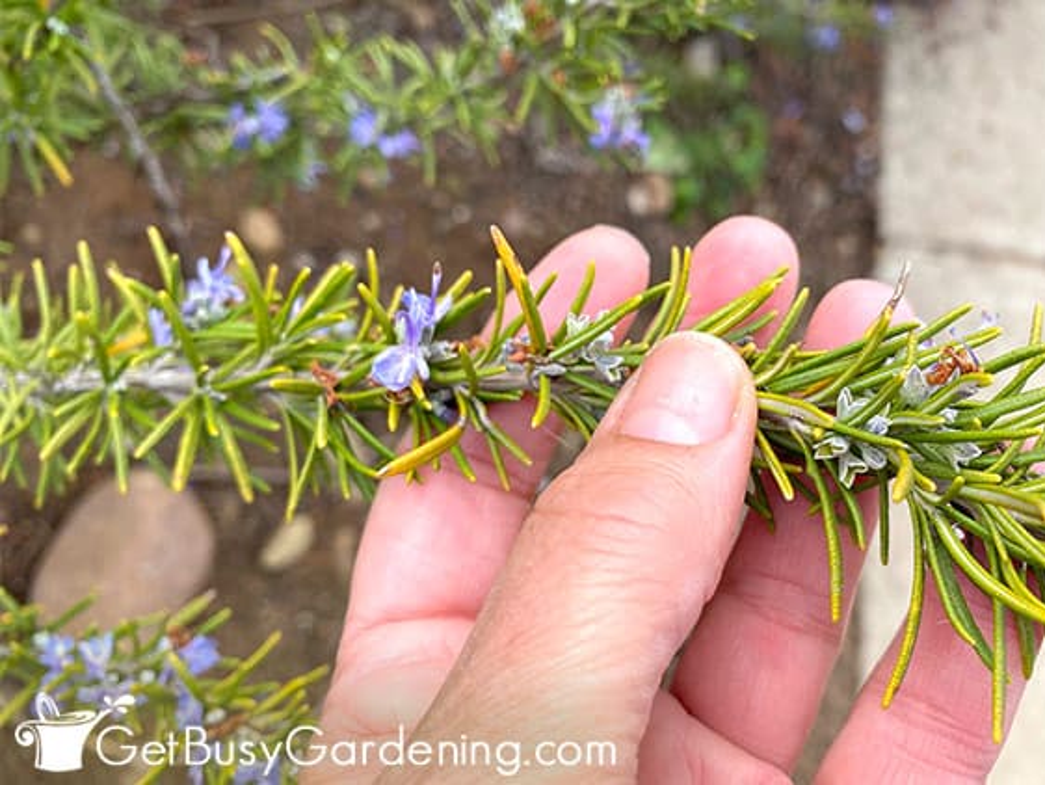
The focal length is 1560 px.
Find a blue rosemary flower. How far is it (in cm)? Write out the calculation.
Pixel: (411, 337)
Opposite edges: (389, 389), (441, 268)
Span in pixels = sqrt((441 - 389)^2 + (389 - 268)^2) = 132 px
Actual span ≈ 1.7 cm
Distance = focal length * actual span / span in pixels = 1560 * 1.7 / 132 = 20.1 cm
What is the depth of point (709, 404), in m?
0.187
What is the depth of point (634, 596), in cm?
18.6
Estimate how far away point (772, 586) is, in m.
0.237
